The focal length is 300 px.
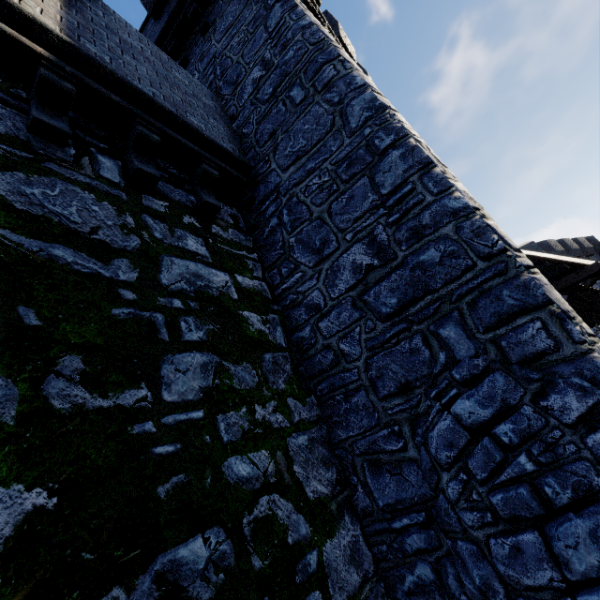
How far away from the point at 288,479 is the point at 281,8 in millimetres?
8292

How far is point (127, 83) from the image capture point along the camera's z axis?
158 inches

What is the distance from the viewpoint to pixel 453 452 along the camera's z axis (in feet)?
9.54

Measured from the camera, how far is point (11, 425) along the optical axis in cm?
180

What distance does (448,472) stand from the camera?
116 inches

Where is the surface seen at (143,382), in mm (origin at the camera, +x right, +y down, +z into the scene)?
(-1313, 698, 2523)

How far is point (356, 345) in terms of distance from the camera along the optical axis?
12.8 ft

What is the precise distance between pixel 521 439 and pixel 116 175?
5.07m

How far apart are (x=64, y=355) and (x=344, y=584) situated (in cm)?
323

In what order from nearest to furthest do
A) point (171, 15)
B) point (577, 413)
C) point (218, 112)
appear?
point (577, 413) → point (218, 112) → point (171, 15)

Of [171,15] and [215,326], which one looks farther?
[171,15]

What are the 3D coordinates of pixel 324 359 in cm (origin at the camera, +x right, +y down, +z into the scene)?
(34, 82, 416)

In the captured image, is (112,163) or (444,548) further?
(112,163)

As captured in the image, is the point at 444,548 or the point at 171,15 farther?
the point at 171,15

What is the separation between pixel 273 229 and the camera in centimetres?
520

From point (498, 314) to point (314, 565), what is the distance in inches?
117

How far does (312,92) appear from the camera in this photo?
202 inches

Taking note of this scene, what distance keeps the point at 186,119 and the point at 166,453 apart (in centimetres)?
492

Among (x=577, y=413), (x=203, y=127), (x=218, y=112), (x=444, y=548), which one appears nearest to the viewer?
(x=577, y=413)

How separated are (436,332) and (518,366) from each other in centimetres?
79

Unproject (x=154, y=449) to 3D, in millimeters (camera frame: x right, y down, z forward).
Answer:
(-1117, 1146, 2299)

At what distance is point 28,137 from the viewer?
3035 millimetres

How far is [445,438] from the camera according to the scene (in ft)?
9.84
